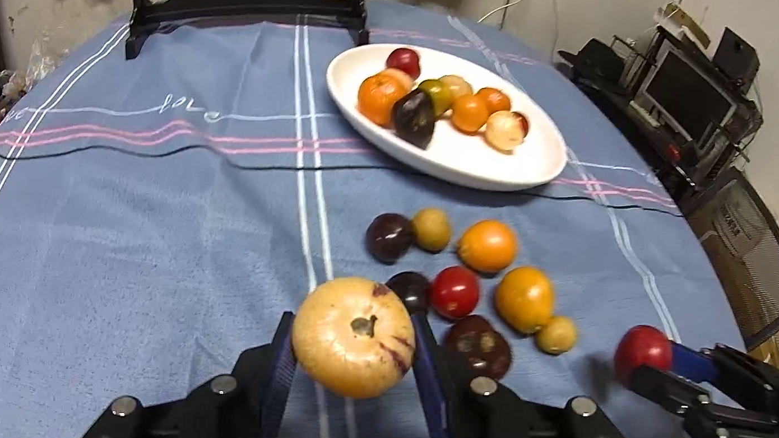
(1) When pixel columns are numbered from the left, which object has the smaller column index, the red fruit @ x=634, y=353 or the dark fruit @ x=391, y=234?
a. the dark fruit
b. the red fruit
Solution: a
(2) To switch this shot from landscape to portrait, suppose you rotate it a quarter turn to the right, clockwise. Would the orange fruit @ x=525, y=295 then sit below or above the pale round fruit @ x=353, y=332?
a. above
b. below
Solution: b
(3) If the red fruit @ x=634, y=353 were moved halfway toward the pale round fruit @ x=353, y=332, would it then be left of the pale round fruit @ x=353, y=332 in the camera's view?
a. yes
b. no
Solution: b
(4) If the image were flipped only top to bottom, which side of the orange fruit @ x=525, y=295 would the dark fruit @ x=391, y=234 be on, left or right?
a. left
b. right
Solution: a
